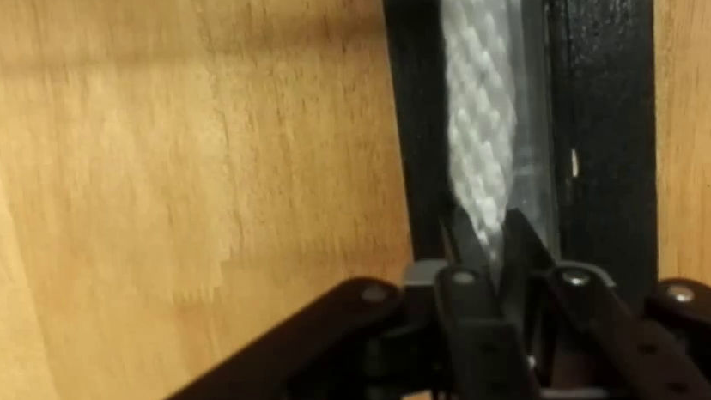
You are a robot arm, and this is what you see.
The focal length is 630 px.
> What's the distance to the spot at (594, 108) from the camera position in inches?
Maybe 6.3 inches.
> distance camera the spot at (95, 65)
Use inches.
8.9 inches or so.
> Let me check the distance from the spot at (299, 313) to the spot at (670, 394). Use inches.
Estimated: 2.4 inches.
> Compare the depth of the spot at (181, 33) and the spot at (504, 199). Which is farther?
The spot at (181, 33), it's more distant.
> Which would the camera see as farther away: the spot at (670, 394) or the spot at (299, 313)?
It would be the spot at (299, 313).
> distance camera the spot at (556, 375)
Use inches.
Around 4.9 inches.
